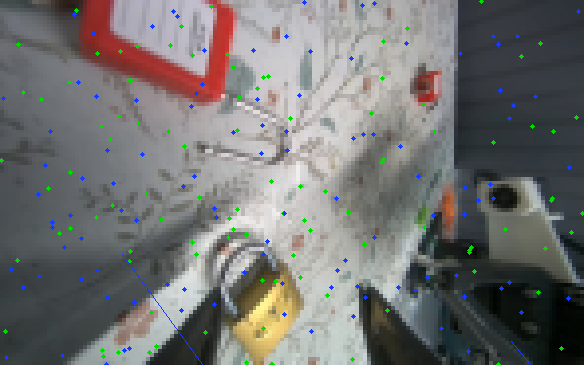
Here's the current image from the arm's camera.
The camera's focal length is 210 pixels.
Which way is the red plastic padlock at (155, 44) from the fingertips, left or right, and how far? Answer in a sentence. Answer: For the fingers to line up with the red plastic padlock at (155, 44), the hand should shift 4.8 centimetres left.
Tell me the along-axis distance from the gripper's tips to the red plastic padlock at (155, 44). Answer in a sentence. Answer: Projected onto the approach axis, the distance from the fingertips to the red plastic padlock at (155, 44) comes to 2.5 centimetres.
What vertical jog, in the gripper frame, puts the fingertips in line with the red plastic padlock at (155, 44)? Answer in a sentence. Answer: Viewed through the wrist-mounted camera, the red plastic padlock at (155, 44) is displaced vertically from the gripper's boresight by 9.6 centimetres up.
